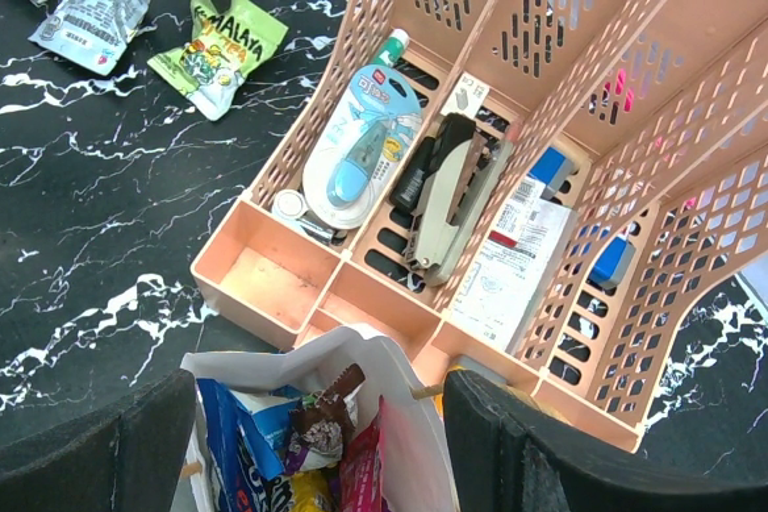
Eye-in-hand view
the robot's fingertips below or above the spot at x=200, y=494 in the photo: Above.
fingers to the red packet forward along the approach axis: 0.018 m.
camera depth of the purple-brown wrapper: 0.284 m.
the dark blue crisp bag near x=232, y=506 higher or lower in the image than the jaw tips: Lower.
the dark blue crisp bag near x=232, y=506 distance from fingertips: 0.107 m.
